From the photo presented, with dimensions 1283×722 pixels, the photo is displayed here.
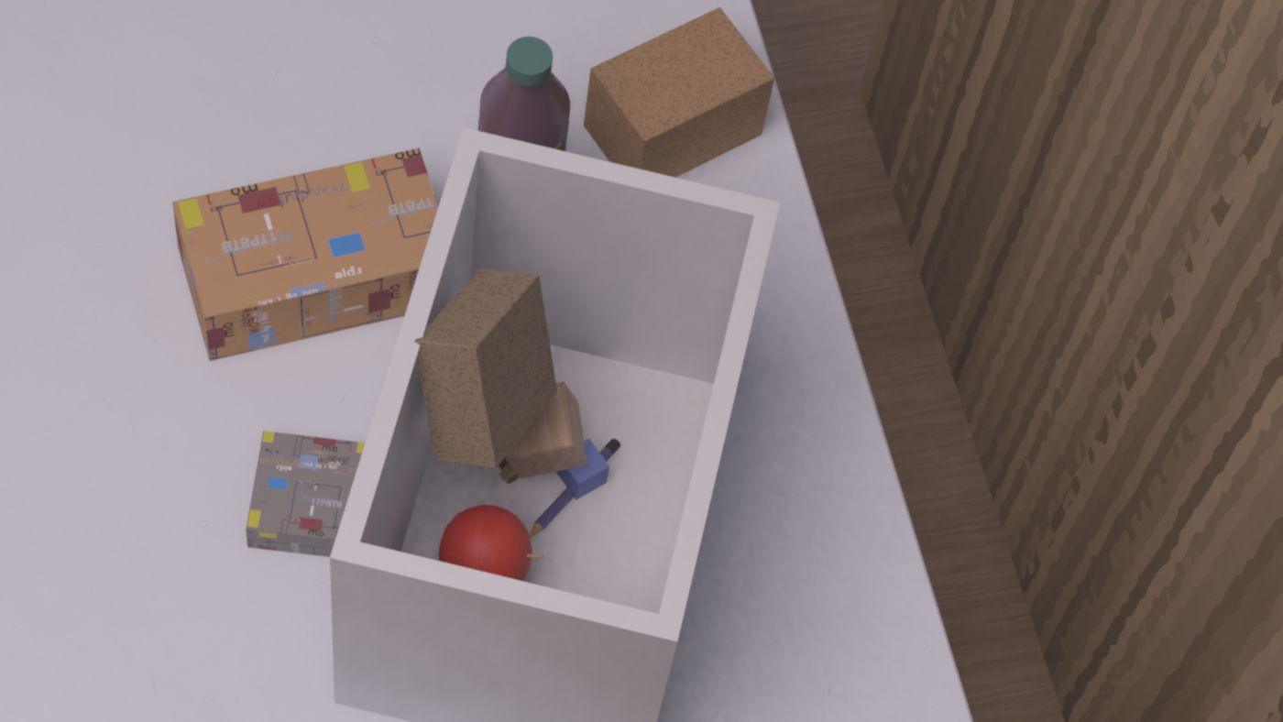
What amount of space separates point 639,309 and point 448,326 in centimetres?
21.3

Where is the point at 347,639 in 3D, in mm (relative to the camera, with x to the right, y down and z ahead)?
(-175, 166, 1602)

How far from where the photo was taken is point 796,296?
1.87 meters

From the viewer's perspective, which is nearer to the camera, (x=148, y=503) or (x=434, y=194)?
(x=148, y=503)

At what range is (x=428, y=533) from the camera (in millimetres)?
1755

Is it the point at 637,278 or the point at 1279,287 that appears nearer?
the point at 637,278

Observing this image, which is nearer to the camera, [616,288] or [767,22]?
[616,288]

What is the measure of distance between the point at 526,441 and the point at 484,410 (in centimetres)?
14.5

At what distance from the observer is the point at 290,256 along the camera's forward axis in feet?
5.84

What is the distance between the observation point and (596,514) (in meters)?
1.77

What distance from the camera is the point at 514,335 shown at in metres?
1.61

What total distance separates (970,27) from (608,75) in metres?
0.81

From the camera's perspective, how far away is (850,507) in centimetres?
179.5

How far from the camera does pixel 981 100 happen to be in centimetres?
259.4

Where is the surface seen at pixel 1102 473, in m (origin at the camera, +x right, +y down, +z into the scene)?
(0.417, 0.102, 2.432)

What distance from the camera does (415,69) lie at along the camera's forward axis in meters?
1.93

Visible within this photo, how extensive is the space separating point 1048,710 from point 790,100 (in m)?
0.75
